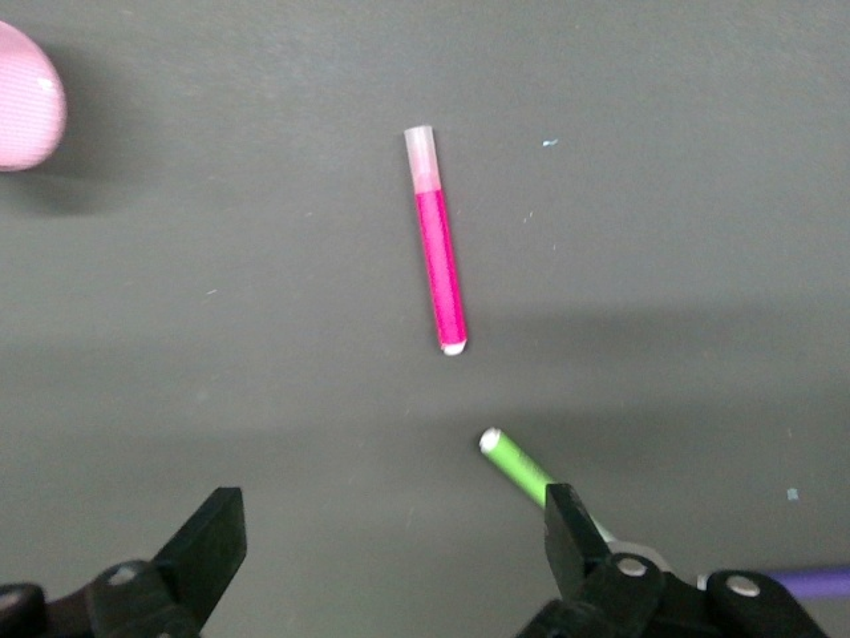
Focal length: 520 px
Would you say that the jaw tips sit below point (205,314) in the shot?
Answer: Yes.
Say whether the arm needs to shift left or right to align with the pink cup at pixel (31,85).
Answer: Pretty sure it's left.
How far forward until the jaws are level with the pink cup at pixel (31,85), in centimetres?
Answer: Close to 12.3 centimetres.
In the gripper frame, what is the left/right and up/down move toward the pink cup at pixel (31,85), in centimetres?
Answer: Shift 20.1 centimetres to the left and 17.9 centimetres up.
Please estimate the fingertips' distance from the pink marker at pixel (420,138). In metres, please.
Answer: Estimated at 0.208 metres.
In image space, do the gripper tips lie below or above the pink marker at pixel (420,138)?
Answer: In the shot, the gripper tips are below the pink marker at pixel (420,138).
